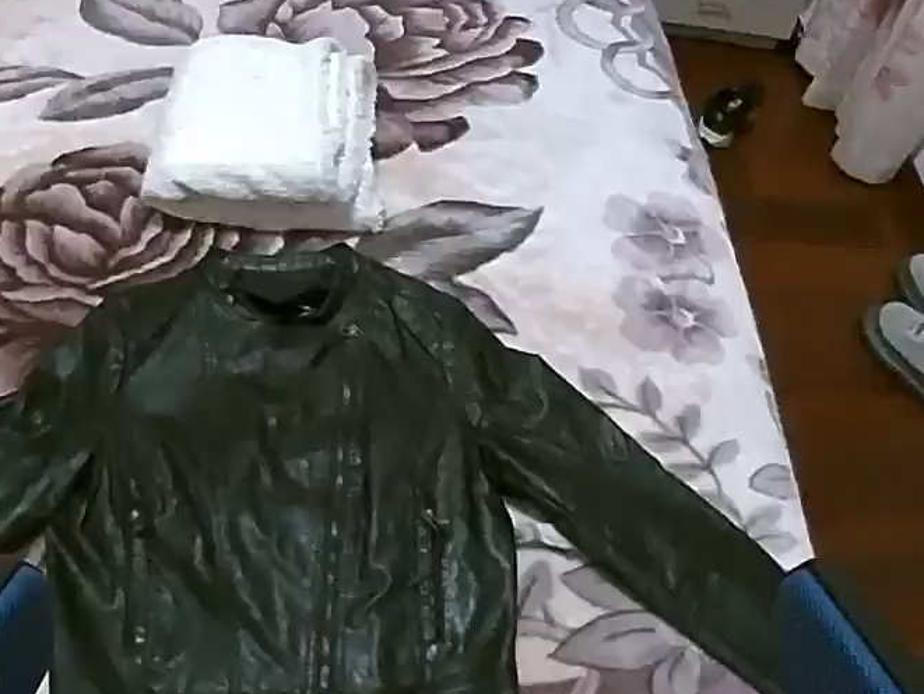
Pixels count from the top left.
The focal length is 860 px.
Q: After the wrist spins the camera 360 degrees about its viewing axis, where does the white fleecy garment at (269,126) appear, right or left?
(1) right (2) left
A: 2
Q: Which side of centre, left or right, is the only one the white fleecy garment at (269,126) is present in?
(1) right (2) left
A: 2
